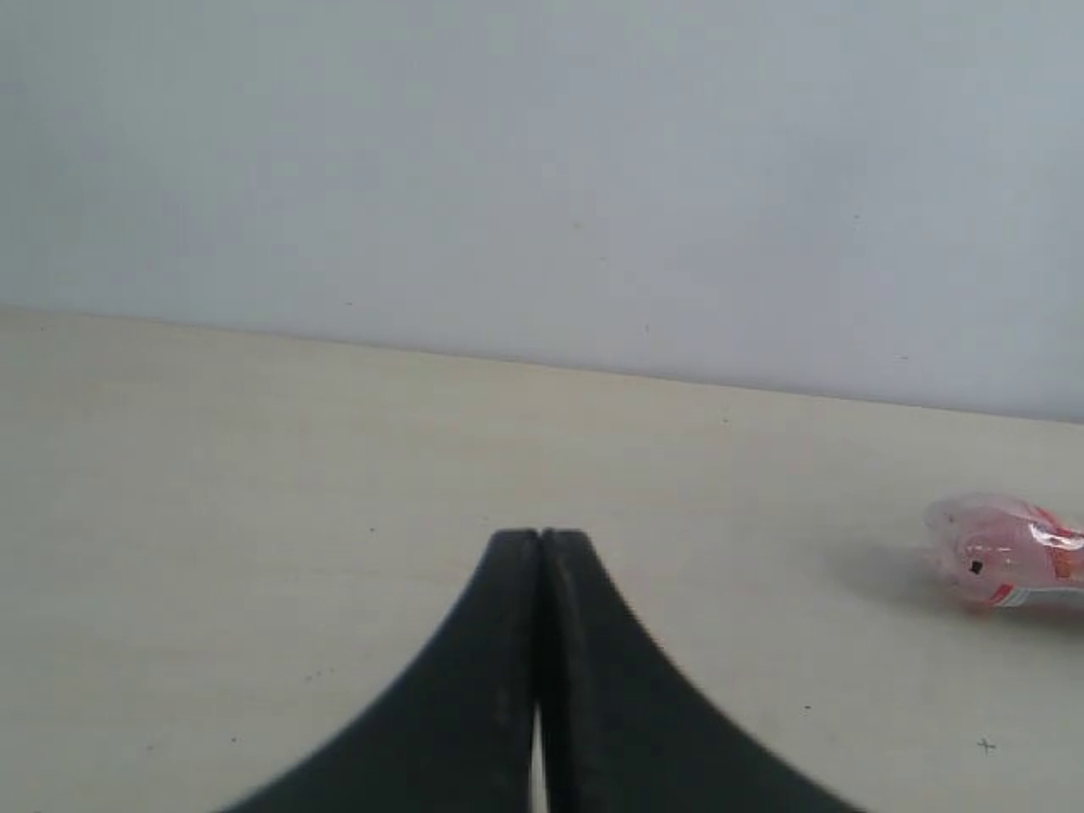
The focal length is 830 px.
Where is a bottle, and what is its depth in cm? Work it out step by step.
Position in the image: (1006, 554)
Endpoints: (1004, 495), (1004, 607)
Apparent size = 607 - 495 = 112 px
Actual size ≈ 6.5 cm
Depth = focal length * actual size / apparent size = 830 * 6.5 / 112 = 48.2 cm
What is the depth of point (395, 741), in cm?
6.8
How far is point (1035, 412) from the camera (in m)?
0.818
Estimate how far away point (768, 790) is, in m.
0.061
